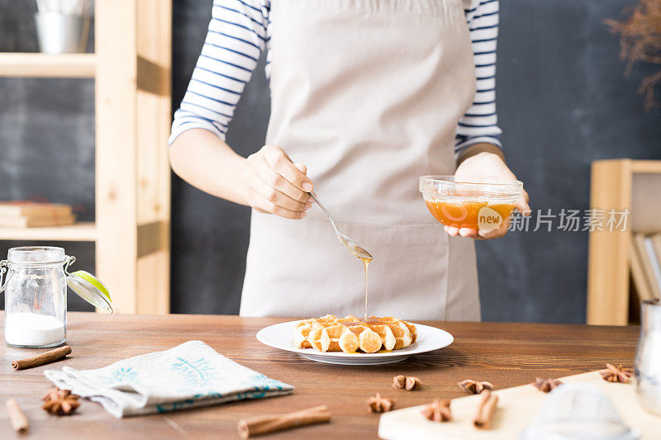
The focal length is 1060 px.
how long the metal spoon at x=340, y=234 is, in meters? A rough figure will do. about 0.2 meters
Estimate the physical length of the white plate from the picture. I need it in meters. A rough figure will do. about 0.2 meters
Which of the metal spoon at x=340, y=234 and the belgian waffle is the camera farther from? the metal spoon
From this vantage point, how far off is the cinnamon stick at x=282, y=421, in meters? A rough figure will do. about 1.0 meters
